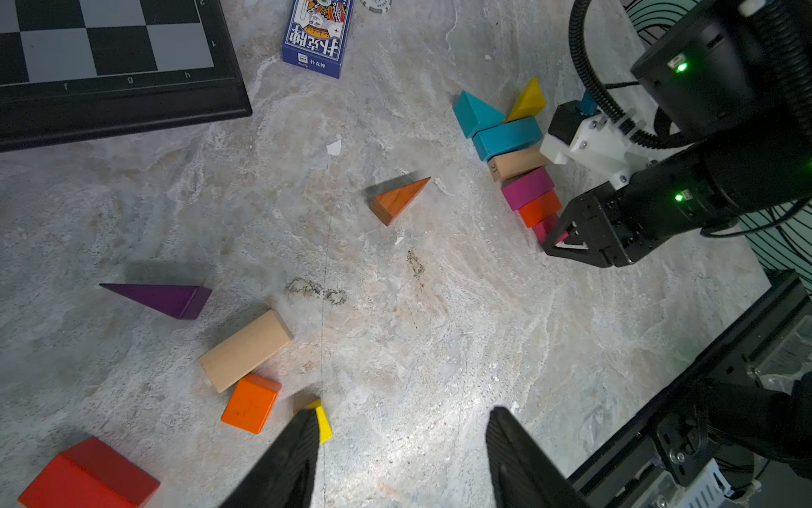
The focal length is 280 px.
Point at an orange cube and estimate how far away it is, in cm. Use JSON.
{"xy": [252, 401], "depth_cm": 20.9}
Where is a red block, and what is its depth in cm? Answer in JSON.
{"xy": [89, 477], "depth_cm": 17.9}
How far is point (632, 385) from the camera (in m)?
0.335
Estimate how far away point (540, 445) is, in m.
0.292
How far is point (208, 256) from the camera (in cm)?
24.5
